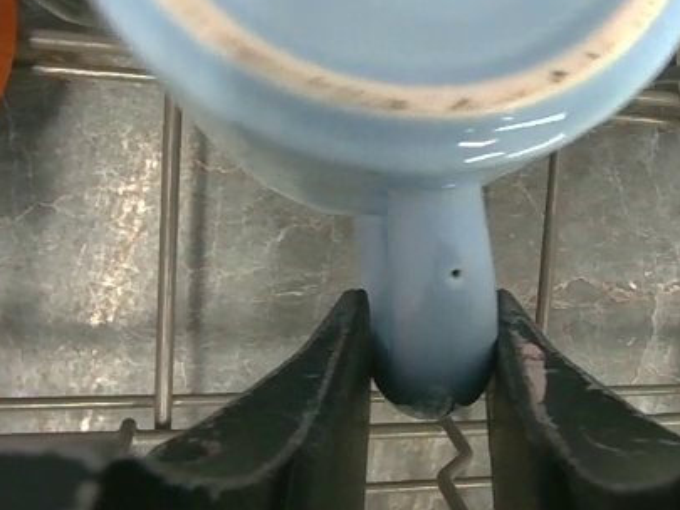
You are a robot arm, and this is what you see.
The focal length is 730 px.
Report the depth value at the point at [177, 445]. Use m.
0.079 m
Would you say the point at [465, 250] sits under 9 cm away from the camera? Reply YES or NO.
NO
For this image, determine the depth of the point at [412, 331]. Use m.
0.119 m
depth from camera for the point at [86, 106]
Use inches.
8.8 in
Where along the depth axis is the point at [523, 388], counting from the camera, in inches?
3.6 in
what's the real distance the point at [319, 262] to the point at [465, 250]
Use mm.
127 mm
